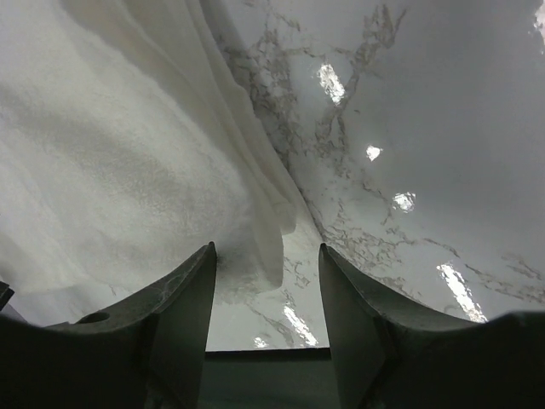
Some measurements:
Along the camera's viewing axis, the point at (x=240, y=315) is 11 inches out.
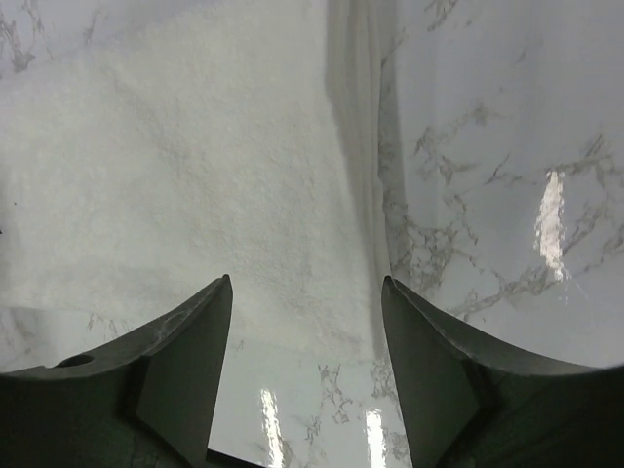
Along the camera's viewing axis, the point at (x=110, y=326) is 14 inches out.
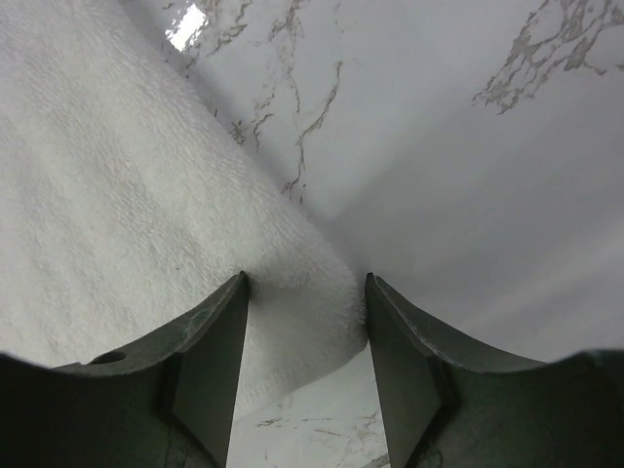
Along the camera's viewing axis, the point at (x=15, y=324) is 7 inches out.
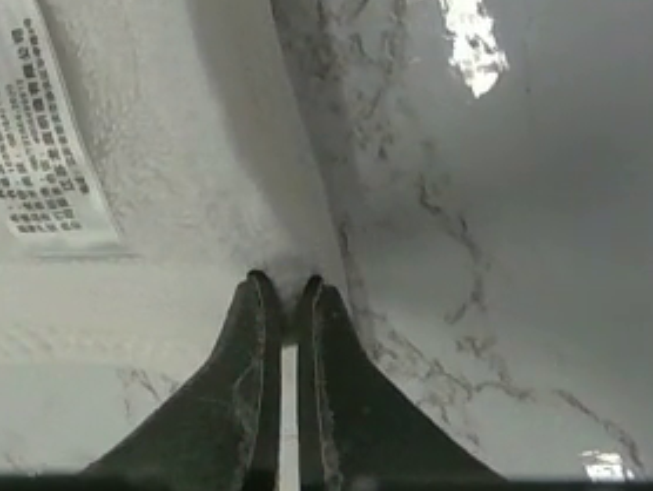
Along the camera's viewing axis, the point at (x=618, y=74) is 5 inches out.
